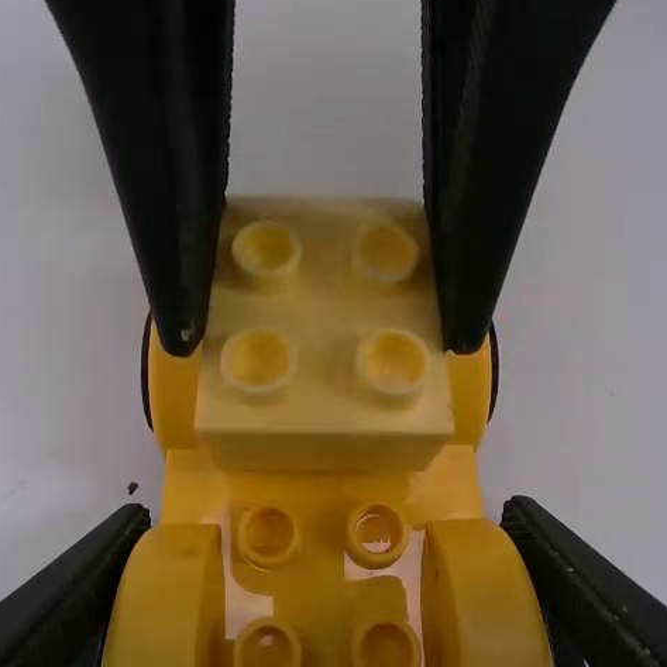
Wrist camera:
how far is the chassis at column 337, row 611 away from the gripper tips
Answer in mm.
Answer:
17
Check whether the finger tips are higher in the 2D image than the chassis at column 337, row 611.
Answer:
yes
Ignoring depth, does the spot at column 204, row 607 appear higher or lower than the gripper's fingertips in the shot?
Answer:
lower
